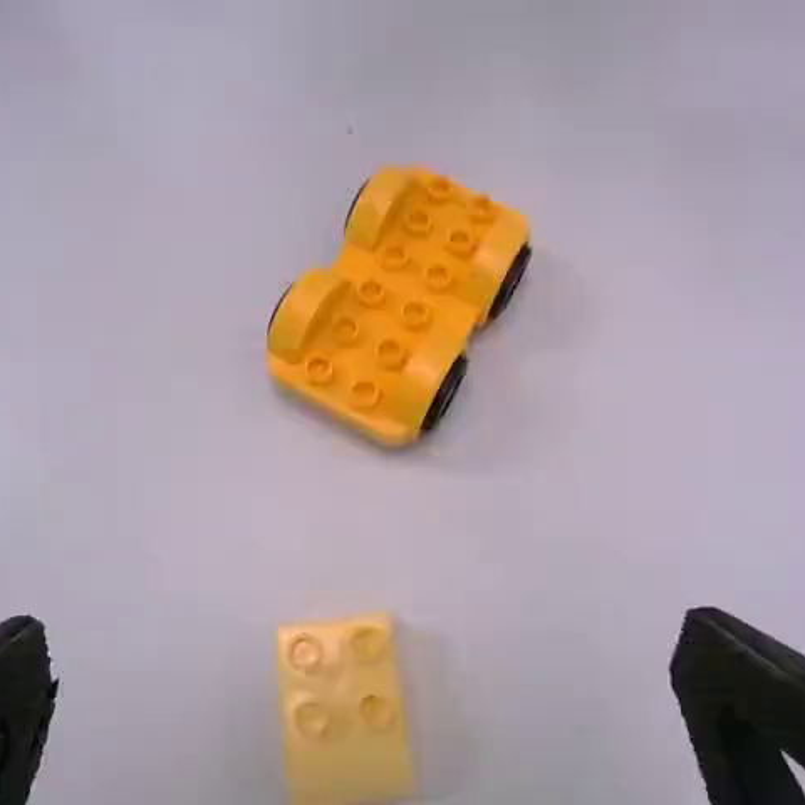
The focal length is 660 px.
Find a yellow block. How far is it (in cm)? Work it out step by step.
Pixel: (346, 713)
Endpoints: (282, 720), (405, 705)
Span in the image = √((405 - 282)² + (720 - 705)²) = 124 px
Physical span ≈ 3.3 cm
Distance from the camera = focal length × physical span / span in the image = 660 × 3.3 / 124 = 17.6 cm
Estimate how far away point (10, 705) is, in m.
0.09
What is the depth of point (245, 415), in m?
0.22
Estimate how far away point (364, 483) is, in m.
0.21
